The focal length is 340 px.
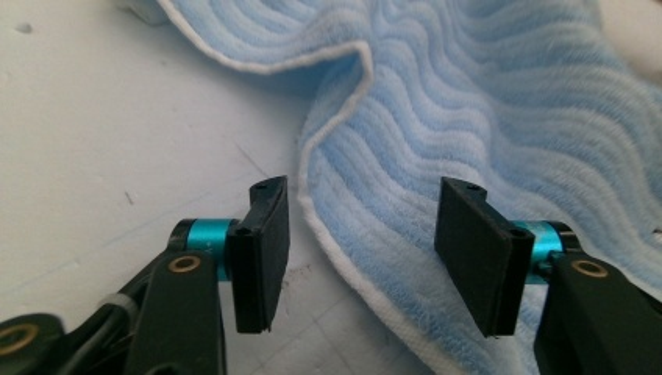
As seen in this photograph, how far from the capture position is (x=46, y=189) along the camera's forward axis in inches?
4.26

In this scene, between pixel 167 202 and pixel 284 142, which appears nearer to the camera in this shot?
pixel 167 202

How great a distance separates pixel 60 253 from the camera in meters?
0.099

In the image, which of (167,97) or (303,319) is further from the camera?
(167,97)

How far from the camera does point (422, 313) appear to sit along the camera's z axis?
0.087 m

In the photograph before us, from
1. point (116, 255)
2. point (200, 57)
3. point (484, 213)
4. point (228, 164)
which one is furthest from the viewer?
point (200, 57)

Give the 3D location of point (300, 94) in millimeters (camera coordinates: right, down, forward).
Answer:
(-14, -43, 158)

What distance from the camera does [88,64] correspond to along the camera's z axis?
14.1cm

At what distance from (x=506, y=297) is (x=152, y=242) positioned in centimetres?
10.0

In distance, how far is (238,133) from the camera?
138mm

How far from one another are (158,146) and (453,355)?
11.9 cm

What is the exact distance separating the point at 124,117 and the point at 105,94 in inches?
0.60

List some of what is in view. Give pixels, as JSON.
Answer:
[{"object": "towel", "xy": [469, 117]}]

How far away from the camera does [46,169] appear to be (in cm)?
11.2

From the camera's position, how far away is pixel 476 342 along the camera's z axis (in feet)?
0.280

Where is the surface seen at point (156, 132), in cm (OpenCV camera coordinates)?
(-6.7, -2.1, 13.0)

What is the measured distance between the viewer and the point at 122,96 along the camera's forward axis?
0.136 metres

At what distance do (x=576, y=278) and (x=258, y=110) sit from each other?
0.410ft
